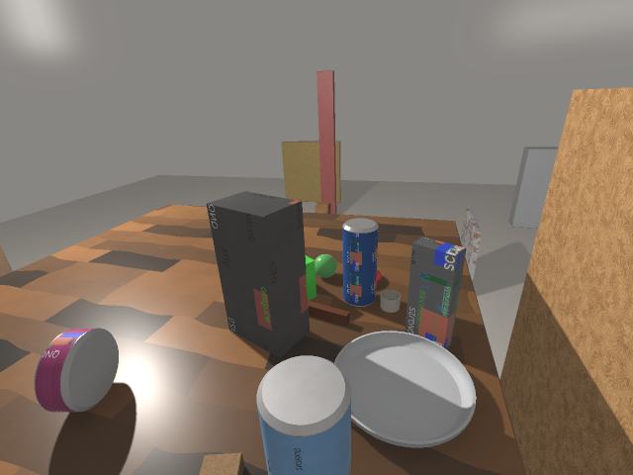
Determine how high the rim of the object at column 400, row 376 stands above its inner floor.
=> about 1.4 cm
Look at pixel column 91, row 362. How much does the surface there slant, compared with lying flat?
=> about 90 degrees
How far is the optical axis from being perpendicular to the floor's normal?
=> about 23 degrees
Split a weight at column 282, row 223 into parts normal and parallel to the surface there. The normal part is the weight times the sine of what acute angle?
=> about 0 degrees
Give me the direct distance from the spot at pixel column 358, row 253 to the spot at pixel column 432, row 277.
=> about 11.7 cm
